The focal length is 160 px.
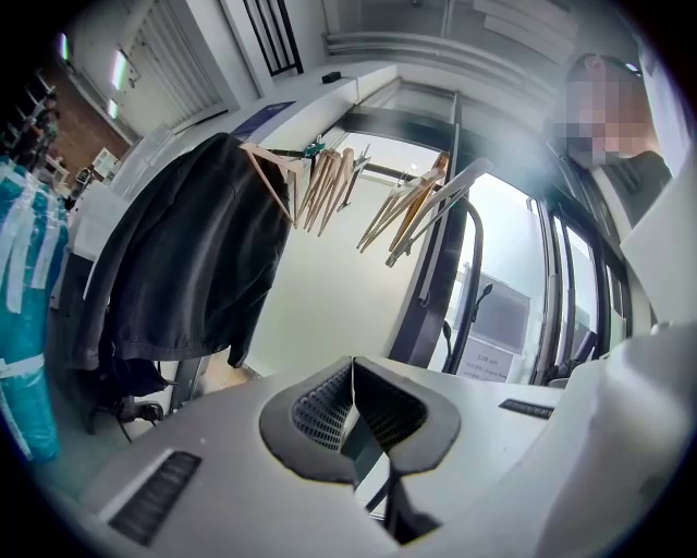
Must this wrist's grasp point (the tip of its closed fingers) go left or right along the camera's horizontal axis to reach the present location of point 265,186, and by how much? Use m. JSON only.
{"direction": "left", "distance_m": 0.276}

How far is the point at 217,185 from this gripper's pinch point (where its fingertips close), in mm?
477

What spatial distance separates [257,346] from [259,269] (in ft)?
1.256

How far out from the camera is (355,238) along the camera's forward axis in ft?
2.498

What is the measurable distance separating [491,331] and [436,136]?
4.522 feet

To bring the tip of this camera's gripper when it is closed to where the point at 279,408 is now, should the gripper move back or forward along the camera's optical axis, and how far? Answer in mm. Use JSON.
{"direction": "back", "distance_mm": 58}

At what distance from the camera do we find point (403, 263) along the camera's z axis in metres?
0.707

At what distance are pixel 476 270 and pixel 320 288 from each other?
571 millimetres

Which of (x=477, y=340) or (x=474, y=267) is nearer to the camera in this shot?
(x=474, y=267)

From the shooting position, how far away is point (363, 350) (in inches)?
24.59

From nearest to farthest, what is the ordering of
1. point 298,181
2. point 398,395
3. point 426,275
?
1. point 398,395
2. point 298,181
3. point 426,275

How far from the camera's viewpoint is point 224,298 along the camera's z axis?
0.466m

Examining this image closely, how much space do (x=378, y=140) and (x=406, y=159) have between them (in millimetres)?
343

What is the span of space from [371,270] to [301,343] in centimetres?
43.6

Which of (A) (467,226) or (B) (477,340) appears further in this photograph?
(A) (467,226)

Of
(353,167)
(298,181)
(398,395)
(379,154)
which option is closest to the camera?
(398,395)

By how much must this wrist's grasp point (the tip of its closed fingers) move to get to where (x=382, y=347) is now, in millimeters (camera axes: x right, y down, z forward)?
(121, 220, 510)

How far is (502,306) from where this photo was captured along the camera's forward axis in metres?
0.597

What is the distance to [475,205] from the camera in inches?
30.48

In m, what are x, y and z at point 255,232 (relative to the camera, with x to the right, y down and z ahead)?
(-0.317, -0.153, 0.493)

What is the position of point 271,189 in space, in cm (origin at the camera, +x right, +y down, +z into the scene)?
(-23.3, -26.5, 42.4)

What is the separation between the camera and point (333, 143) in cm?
108.2

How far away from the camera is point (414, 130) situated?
3.198 ft

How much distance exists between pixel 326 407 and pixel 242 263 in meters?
0.539

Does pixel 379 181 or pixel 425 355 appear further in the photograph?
pixel 379 181

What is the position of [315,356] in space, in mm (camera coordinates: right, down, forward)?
(-145, 325, 634)

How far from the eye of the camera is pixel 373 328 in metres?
0.644
